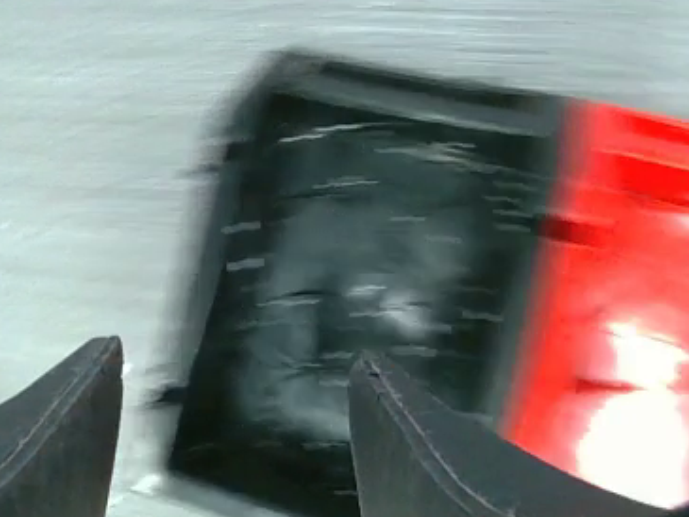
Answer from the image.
Find the black bin located at (x=380, y=202) in the image. Is the red plastic bin located at (x=686, y=348) to the right or left of it? Right.
To be placed on the black bin located at (x=380, y=202), does the red plastic bin located at (x=686, y=348) have to go down or up in the frame? Up.
Would a 4 centimetres forward shift leave the gripper's fingertips beyond the red plastic bin located at (x=686, y=348)? Answer yes or no. No.
